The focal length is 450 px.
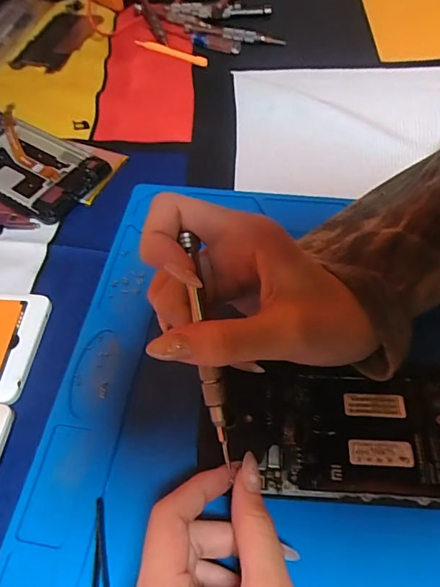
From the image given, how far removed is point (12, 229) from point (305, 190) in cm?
24.6

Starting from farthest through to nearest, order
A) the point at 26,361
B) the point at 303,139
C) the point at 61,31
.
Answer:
the point at 61,31, the point at 303,139, the point at 26,361

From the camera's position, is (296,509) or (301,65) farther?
(301,65)

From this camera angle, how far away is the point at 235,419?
228mm

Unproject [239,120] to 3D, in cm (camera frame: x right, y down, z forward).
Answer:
(1.6, -14.6, 40.5)

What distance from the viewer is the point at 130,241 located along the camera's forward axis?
319 millimetres

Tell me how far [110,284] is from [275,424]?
0.14 m

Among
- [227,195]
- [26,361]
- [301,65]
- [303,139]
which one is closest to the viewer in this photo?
[26,361]

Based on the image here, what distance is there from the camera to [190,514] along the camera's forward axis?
0.562ft

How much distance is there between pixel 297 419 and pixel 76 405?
0.399 feet

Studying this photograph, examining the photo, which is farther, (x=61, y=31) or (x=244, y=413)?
(x=61, y=31)

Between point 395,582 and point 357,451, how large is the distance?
5.9 centimetres

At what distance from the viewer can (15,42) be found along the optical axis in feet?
1.64

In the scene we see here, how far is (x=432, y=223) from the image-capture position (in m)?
0.25

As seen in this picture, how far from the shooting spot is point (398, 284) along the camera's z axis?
0.730ft

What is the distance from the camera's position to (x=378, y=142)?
0.38m

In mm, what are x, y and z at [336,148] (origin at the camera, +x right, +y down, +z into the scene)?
(95, -118, 392)

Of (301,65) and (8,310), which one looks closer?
(8,310)

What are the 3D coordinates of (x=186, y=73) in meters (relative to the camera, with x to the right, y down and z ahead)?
(-0.032, -0.197, 0.431)

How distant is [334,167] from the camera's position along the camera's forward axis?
39.9cm

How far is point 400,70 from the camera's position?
0.43 meters

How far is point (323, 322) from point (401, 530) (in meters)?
0.11

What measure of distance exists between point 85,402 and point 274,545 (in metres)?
0.13
